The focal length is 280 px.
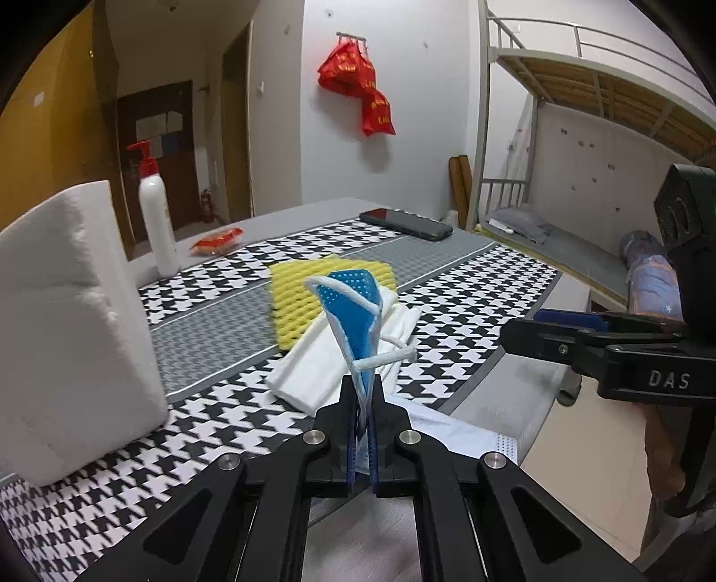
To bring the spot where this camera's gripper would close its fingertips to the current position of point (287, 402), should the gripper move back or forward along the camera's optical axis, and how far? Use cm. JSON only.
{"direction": "forward", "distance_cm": 4.5}

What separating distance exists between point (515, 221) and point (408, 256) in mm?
1356

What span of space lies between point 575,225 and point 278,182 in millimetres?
2138

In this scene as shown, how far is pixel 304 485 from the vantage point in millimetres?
64

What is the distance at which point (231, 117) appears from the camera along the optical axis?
1.938 meters

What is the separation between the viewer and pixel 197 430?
148 millimetres

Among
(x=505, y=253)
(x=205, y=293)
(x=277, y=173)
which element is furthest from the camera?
(x=277, y=173)

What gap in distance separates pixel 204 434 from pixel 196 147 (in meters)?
3.916

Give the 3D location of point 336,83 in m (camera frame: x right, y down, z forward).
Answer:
(-0.118, -1.153, 1.038)

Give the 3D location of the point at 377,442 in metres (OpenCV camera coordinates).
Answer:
(0.005, 0.041, 0.079)

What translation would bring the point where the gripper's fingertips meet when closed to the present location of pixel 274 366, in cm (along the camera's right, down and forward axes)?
(-6.6, 0.7, 7.1)

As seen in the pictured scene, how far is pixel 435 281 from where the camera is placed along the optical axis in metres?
0.313

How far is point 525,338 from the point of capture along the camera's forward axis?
0.391 ft

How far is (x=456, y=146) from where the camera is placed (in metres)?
1.921

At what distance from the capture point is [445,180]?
2037mm

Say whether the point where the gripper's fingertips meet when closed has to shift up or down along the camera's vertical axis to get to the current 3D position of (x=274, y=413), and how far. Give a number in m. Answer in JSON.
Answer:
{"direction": "down", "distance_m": 0.032}

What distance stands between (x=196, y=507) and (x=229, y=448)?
107mm

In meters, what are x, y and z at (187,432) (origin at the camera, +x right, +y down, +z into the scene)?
(-0.116, 0.081, 0.146)

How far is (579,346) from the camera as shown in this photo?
0.300 feet

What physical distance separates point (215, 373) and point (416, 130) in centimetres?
198.5

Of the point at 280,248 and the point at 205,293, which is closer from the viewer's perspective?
the point at 205,293

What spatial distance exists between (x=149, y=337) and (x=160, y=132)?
3.799 metres

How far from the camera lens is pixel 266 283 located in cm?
30.6

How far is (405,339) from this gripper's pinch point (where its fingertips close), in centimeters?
9.0

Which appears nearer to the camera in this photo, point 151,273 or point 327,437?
point 327,437

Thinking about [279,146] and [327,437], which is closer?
[327,437]

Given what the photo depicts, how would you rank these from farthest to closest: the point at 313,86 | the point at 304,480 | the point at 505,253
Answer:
the point at 313,86 > the point at 505,253 > the point at 304,480
